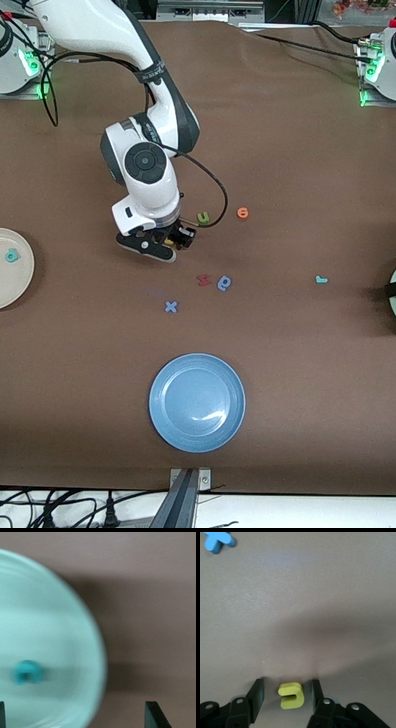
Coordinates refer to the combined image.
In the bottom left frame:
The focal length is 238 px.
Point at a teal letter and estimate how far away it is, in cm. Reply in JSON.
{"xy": [27, 671], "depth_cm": 21.4}
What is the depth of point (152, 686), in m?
0.227
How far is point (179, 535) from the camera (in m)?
0.193
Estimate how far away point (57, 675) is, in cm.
21.6
